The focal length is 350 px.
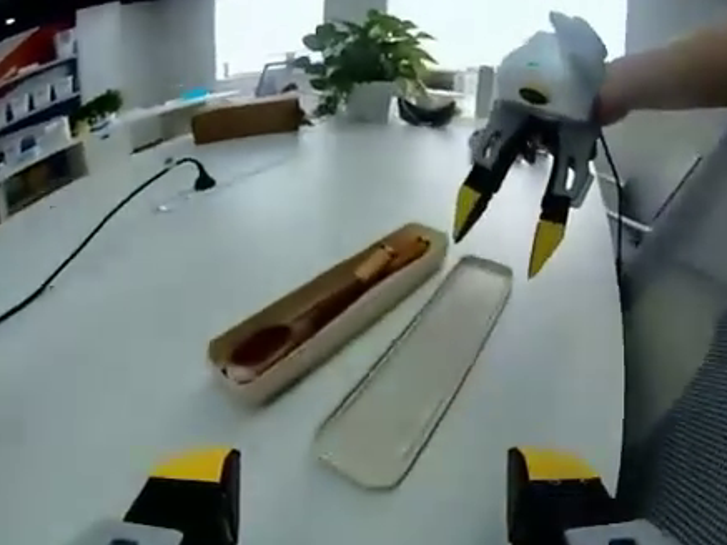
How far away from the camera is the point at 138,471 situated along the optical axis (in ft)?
0.50

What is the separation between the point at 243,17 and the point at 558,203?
451.7 centimetres

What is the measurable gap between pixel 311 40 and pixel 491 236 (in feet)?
2.97

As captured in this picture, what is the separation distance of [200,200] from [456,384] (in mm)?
454

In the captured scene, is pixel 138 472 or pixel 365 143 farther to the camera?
pixel 365 143

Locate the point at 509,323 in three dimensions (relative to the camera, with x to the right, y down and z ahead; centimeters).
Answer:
(11.8, 4.0, 26.4)

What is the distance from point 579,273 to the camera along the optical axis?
1.067 feet

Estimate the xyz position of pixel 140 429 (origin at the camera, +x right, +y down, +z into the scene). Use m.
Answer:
(-0.147, 0.099, 0.178)

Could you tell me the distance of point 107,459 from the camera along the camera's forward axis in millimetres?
155

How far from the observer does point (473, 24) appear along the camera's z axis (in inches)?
82.00

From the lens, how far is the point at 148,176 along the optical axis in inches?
25.23

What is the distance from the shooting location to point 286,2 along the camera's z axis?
2852mm

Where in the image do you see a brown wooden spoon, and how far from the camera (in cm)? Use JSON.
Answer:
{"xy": [300, 326], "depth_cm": 24.6}

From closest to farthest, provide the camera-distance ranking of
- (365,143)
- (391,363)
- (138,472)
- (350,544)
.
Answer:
1. (350,544)
2. (138,472)
3. (391,363)
4. (365,143)

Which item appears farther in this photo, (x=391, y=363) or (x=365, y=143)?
(x=365, y=143)

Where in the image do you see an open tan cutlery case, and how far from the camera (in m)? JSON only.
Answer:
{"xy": [330, 309], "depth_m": 0.264}

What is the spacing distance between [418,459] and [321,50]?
1.11 metres

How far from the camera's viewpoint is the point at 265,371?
0.667 ft

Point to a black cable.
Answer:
[64, 266]

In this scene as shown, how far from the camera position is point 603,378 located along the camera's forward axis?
20.9cm

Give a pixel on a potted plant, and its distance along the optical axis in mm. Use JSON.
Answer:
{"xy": [363, 60], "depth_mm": 894}
